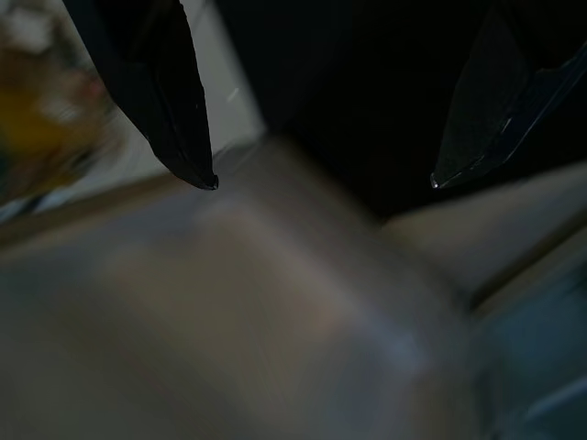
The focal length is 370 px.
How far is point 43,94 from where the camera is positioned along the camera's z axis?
0.788 meters

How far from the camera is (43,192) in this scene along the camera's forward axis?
2.917 ft

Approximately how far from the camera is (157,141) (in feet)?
0.273

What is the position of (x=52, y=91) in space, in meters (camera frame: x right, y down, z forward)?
(-0.529, -0.301, 0.793)

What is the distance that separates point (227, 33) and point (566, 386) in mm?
756

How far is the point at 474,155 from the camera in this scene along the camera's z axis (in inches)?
3.48

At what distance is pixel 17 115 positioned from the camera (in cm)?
77.0

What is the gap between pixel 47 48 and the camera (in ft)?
2.647

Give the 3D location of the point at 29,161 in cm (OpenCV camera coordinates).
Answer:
(-58.4, -14.7, 79.9)

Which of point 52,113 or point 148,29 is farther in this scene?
point 52,113

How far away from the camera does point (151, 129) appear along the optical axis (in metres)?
0.079

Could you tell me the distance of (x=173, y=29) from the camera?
0.230 feet

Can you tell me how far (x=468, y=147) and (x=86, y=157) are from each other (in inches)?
38.27

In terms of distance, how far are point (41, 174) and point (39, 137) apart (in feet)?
0.302

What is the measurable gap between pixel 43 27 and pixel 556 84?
106.2cm

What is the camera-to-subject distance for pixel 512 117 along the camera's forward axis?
74mm

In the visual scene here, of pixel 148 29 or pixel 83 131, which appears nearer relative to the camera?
pixel 148 29

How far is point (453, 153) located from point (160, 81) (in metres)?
0.077

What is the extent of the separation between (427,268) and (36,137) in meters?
0.897

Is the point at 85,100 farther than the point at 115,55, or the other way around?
the point at 85,100

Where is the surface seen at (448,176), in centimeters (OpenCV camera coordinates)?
(4.5, -1.5, 10.5)
